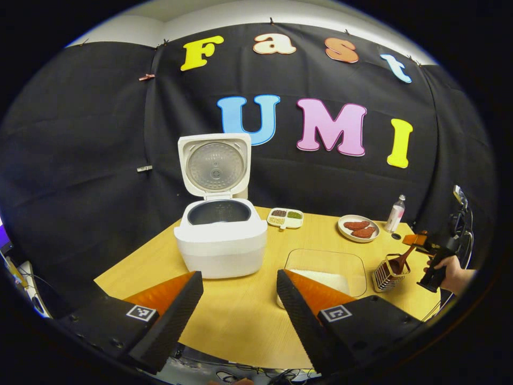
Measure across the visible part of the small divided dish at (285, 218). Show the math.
Actual size: about 15.8 cm
Edge pixels: (267, 216), (302, 221)
Size in the image = sqrt((302 - 267)^2 + (221 - 216)^2) = 35 px
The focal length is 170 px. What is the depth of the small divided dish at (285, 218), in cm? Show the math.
Depth = focal length * actual size / size in the image = 170 * 15.8 / 35 = 76.7 cm
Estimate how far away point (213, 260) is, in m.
0.382
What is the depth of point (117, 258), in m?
0.796
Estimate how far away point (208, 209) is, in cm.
61.1
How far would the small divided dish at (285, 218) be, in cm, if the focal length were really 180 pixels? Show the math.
Depth = focal length * actual size / size in the image = 180 * 15.8 / 35 = 81.3 cm
